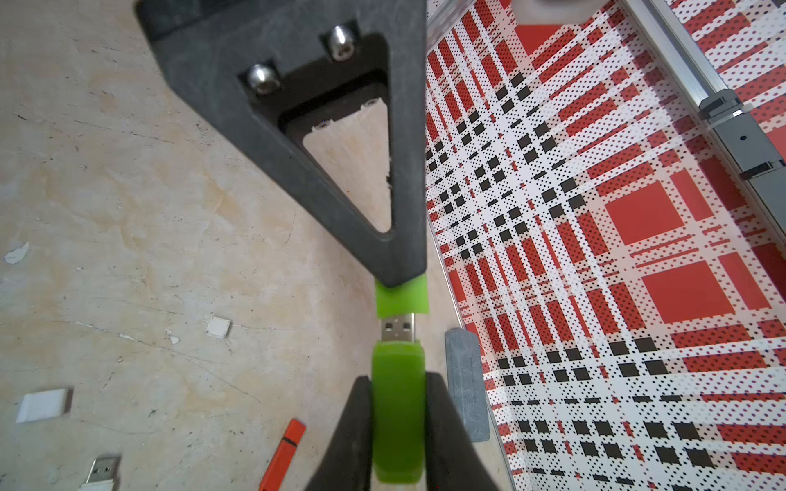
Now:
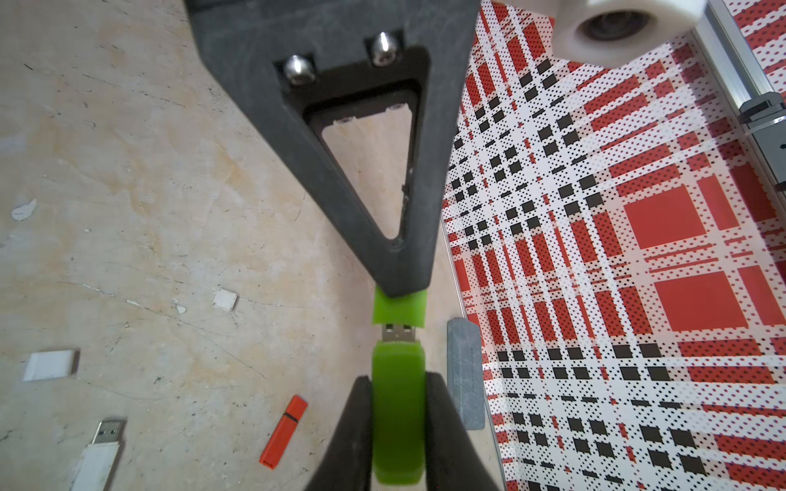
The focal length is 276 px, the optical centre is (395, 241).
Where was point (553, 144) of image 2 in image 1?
[532, 151]
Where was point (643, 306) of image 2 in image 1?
[633, 301]
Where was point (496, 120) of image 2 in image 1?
[477, 133]
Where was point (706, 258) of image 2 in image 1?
[688, 249]
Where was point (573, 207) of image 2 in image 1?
[557, 210]
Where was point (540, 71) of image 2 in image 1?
[515, 85]
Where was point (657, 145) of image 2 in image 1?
[629, 145]
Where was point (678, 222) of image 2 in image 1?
[657, 216]
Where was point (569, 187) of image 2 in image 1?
[551, 191]
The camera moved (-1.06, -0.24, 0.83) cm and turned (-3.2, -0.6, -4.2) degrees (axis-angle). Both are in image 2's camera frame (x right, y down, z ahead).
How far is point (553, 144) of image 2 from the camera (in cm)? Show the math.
In image 1: (532, 151)
Lens distortion: small
Corrected for the turn = (532, 151) rotated by (3.2, 0.6, 4.2) degrees = (545, 144)
Shift in x = 545 - 553 = -8 px, too small to triangulate
Depth: about 50.4 cm
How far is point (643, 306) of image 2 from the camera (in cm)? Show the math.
In image 1: (633, 301)
Lens distortion: small
Corrected for the turn = (633, 301) rotated by (3.2, 0.6, 4.2) degrees = (631, 303)
Shift in x = 631 - 643 = -12 px
Pixels from centre = 631 - 395 = 236 px
Depth = (focal length * move right - pixels from centre * move ahead) / shift = (276 * (-1.06) - 236 * 0.83) / (-12) = (-292.56 - 195.88) / (-12) = -488.44 / (-12) = 40.7 cm
